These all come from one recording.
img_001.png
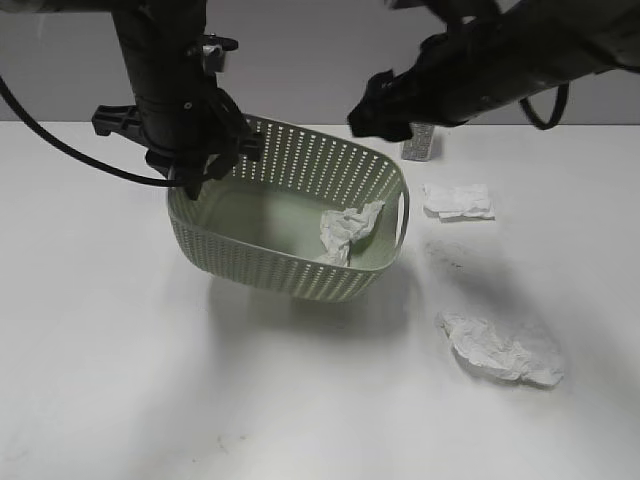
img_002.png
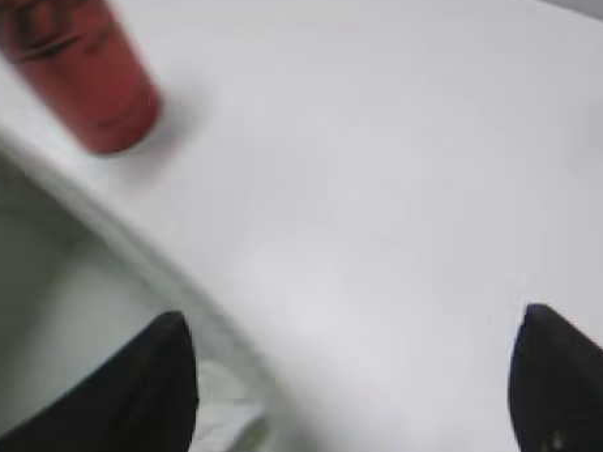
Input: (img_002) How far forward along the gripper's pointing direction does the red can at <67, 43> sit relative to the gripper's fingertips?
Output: 16.8 cm
